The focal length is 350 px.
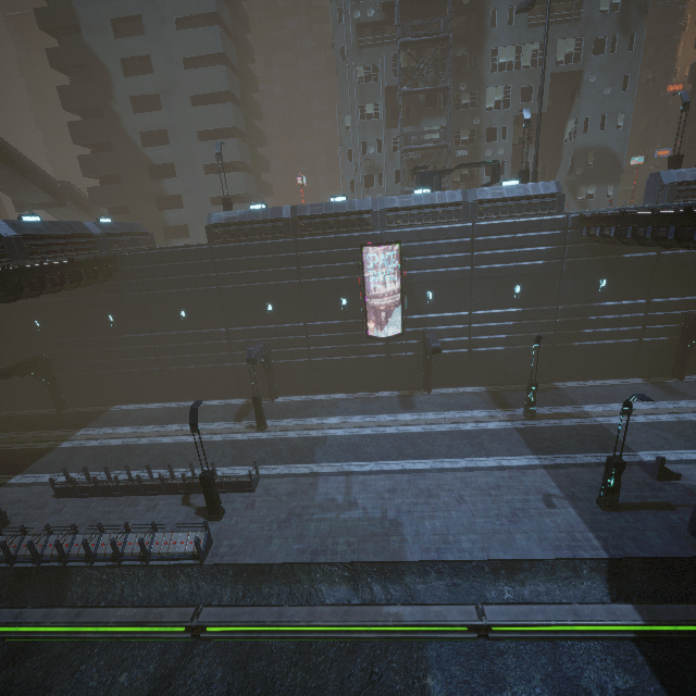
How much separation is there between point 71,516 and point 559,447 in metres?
25.6

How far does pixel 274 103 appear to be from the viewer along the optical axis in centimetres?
6000

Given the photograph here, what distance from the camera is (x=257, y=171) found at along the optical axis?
146 ft

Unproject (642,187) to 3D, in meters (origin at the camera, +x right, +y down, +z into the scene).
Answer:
(47.44, -25.87, 56.12)

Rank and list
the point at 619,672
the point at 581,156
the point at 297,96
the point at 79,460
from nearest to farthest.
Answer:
the point at 619,672
the point at 79,460
the point at 581,156
the point at 297,96

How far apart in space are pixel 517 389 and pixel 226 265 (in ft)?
75.2

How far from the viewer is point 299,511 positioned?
16.3 m

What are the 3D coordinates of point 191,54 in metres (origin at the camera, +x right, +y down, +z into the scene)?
(-14.56, -27.34, 32.47)

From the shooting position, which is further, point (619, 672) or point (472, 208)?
point (472, 208)

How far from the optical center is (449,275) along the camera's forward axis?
24.0 m

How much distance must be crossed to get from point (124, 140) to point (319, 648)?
44.5 meters

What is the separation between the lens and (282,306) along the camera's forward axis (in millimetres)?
25578

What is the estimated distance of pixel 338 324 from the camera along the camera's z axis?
25.6 meters

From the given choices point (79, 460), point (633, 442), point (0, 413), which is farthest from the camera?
point (0, 413)

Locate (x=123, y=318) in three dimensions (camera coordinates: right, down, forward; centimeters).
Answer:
(-1711, -228, 2652)

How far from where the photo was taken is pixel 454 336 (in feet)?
83.7

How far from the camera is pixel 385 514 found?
15.7 meters

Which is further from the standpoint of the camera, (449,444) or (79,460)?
(79,460)

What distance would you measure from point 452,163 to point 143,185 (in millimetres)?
31943

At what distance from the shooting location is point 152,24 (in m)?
31.8

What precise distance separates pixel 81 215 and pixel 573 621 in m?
52.8

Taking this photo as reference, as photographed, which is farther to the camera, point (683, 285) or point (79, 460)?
point (683, 285)

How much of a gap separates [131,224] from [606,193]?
4339 centimetres
